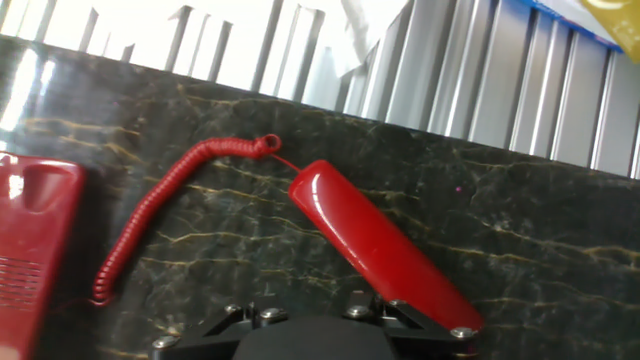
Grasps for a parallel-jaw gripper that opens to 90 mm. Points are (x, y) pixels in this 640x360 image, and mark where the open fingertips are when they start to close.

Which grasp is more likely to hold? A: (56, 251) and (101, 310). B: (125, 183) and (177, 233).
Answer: B

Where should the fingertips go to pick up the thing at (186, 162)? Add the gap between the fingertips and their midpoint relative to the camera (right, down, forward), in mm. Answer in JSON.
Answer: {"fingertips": [[150, 174], [179, 207]], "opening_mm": 38, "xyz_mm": [-137, 13, 392]}

